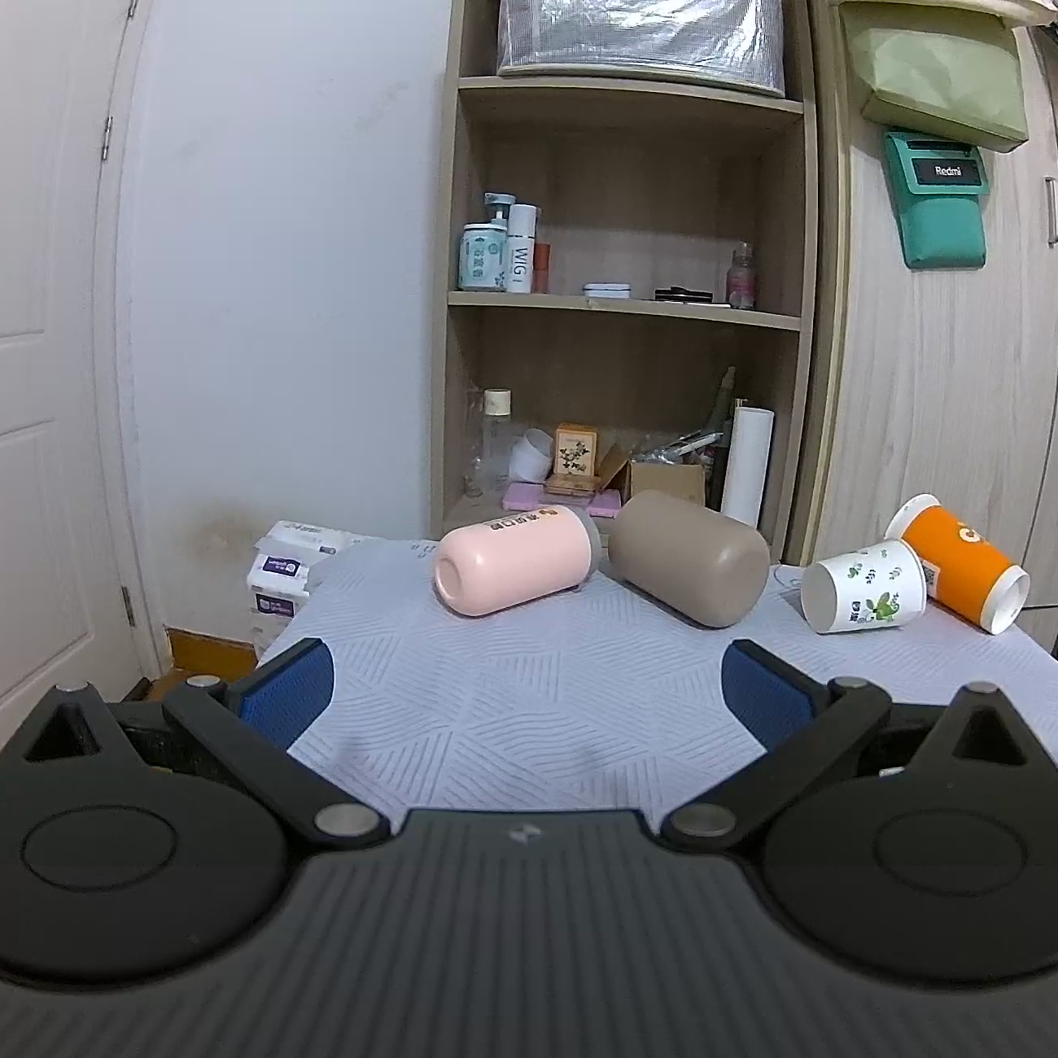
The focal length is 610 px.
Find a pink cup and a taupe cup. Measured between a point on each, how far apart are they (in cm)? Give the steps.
Pink cup: at (514, 562), depth ≈ 40.2 cm
Taupe cup: at (689, 558), depth ≈ 39.8 cm
Gap across the image ≈ 11.8 cm
Depth gap = 40.2 - 39.8 = 0.4 cm
Straight-line distance = sqrt(gap across the image^2 + depth gap^2) = sqrt(11.8^2 + 0.4^2) = 11.8 cm
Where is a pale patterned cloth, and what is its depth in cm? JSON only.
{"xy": [514, 717], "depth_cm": 30.6}
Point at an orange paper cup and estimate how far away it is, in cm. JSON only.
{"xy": [958, 562], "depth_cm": 41.2}
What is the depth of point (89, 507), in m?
1.105
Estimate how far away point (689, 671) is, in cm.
35.4
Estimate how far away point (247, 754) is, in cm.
7.1
